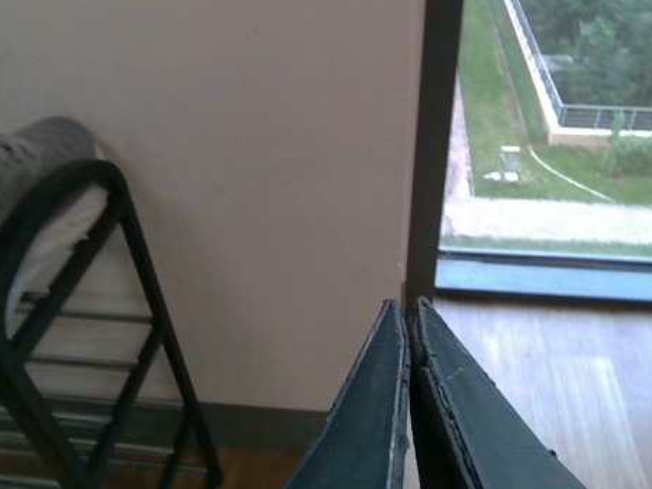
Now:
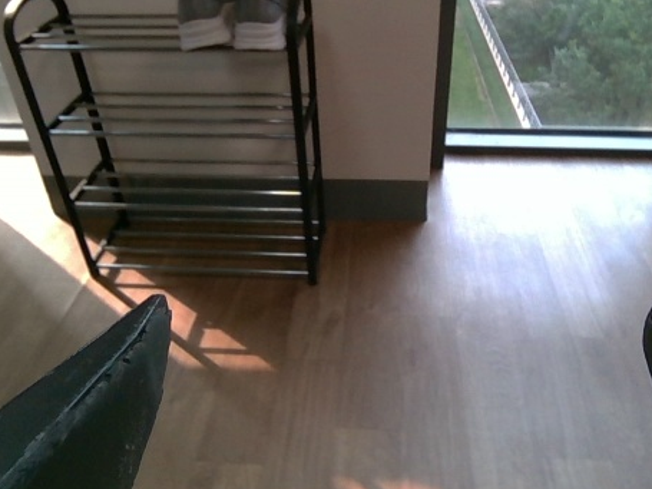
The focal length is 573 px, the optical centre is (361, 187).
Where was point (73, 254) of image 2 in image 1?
hidden
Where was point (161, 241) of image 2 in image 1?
hidden
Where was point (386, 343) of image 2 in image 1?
hidden
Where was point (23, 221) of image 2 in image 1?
hidden
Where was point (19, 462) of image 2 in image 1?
on the gripper
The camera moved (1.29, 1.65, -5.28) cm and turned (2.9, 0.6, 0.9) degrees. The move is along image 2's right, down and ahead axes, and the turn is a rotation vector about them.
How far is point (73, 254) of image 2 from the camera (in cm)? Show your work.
Same point in image 1: hidden, so can't triangulate
Depth by eye ≈ 123.6 cm
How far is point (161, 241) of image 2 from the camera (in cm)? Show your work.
Same point in image 1: hidden, so can't triangulate
Depth by eye ≈ 125.0 cm
